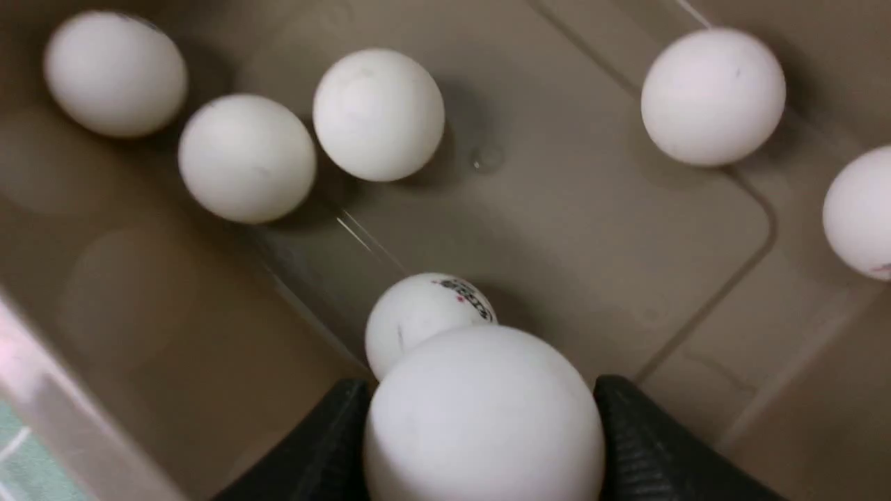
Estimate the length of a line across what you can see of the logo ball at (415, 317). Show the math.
Actual size ~ 3.8 cm
Endpoints: (364, 343), (476, 288)
Size in the image = sqrt((476 - 364)**2 + (343 - 288)**2) = 125 px
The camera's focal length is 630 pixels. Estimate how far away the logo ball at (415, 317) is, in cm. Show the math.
Distance = focal length * actual size / size in the image = 630 * 3.8 / 125 = 19.2 cm
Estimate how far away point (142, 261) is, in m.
0.171
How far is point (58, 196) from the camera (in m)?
0.164
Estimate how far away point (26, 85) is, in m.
0.189
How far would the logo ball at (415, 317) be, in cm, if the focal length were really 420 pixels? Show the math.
Distance = focal length * actual size / size in the image = 420 * 3.8 / 125 = 12.8 cm
